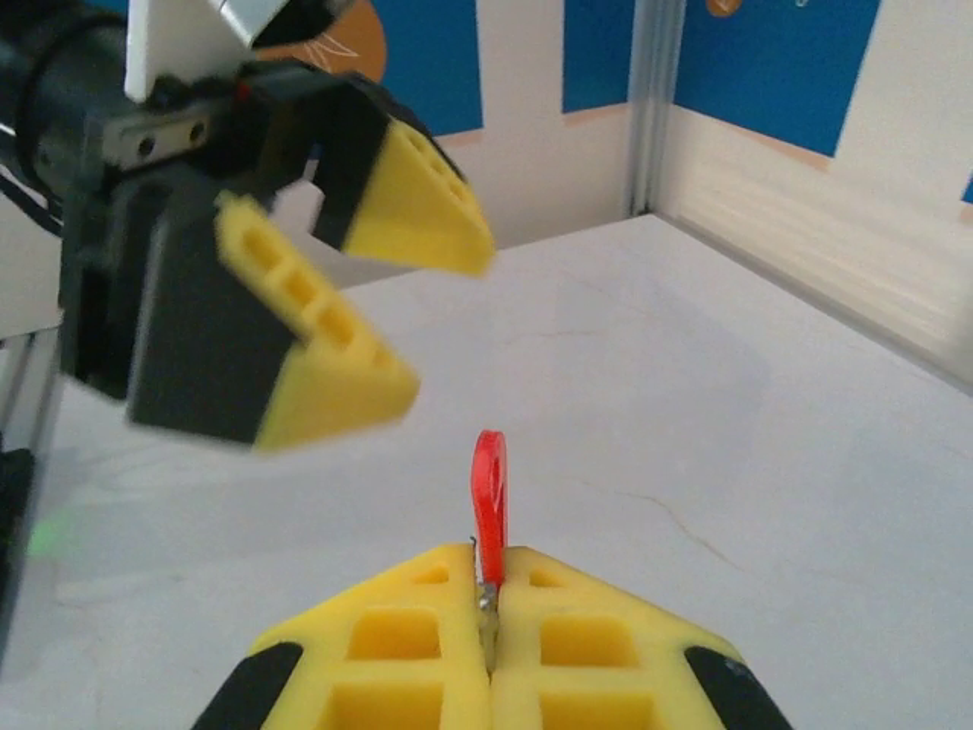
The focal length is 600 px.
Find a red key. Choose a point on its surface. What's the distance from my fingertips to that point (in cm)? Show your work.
Where the fingertips would meet: at (492, 578), depth ≈ 9.4 cm
Red key: at (488, 479), depth ≈ 7.8 cm
Forward = object depth - fingertip depth = 7.8 - 9.4 = -1.6 cm
Right of the fingertips ≈ -0.1 cm
Down from the fingertips ≈ -1.9 cm
Total distance = sqrt(forward^2 + right^2 + down^2) = sqrt((-1.6)^2 + (-0.1)^2 + (-1.9)^2) = 2.5 cm
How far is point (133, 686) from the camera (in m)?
0.328
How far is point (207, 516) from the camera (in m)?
0.422
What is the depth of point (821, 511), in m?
0.401
